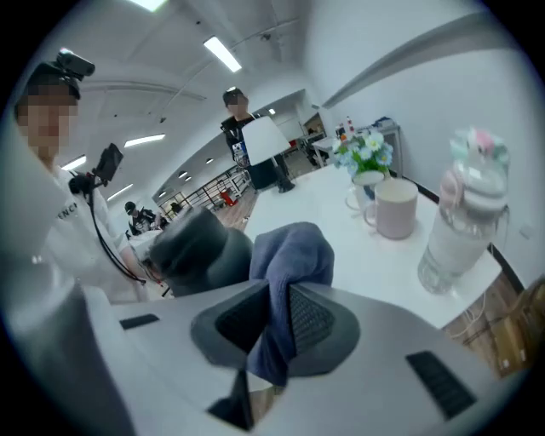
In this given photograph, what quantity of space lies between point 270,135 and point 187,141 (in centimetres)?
450.5

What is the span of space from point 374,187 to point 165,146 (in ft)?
17.756

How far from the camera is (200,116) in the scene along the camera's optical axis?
2987 millimetres

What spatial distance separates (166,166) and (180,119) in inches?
67.99

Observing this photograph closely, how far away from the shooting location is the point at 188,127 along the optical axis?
3089mm

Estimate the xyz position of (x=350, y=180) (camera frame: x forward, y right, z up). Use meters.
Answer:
(0.475, 0.303, 0.142)

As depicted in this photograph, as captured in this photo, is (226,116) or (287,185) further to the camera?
(226,116)

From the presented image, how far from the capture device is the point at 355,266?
0.685 ft

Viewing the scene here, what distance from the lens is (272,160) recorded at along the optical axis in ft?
2.023

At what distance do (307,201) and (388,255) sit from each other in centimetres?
34.2

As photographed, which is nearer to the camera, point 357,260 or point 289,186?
point 357,260

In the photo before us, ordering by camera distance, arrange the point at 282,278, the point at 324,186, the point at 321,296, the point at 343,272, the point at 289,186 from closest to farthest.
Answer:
the point at 321,296 → the point at 282,278 → the point at 343,272 → the point at 324,186 → the point at 289,186

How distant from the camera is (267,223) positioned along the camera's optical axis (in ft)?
1.614

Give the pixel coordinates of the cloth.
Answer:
(294, 251)

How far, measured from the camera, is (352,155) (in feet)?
0.916

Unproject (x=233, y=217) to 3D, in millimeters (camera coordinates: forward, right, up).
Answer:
(3013, -1027, -47)

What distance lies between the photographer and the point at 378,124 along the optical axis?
118.4 cm

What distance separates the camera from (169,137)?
306.7 centimetres
